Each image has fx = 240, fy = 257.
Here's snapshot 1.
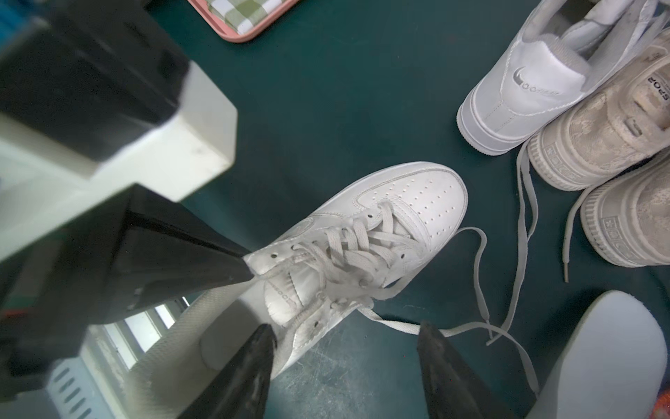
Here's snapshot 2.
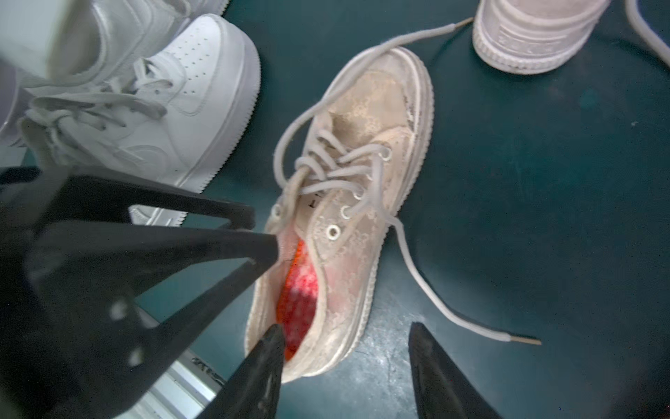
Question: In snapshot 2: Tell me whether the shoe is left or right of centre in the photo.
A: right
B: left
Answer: A

